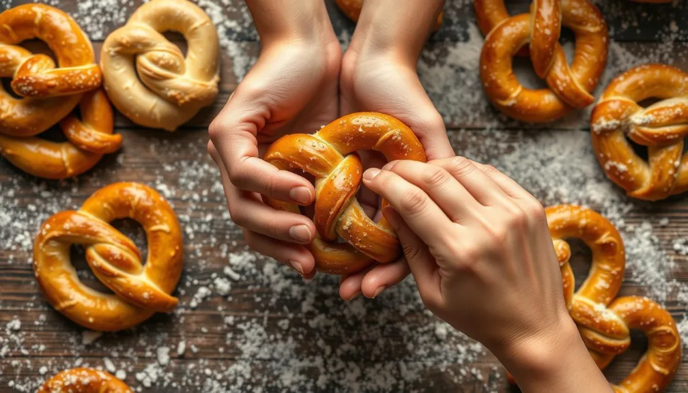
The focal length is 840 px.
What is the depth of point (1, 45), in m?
0.681
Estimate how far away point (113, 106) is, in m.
0.704
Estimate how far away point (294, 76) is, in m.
0.598
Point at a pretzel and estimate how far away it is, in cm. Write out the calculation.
Pixel: (345, 187)
Edge pixels: (343, 273), (347, 115)
Span in pixels = √((347 − 343)² + (273 − 115)²) = 158 px
Actual span ≈ 10.5 cm
Depth = focal length × actual span ÷ span in pixels = 840 × 10.5 ÷ 158 = 55.8 cm
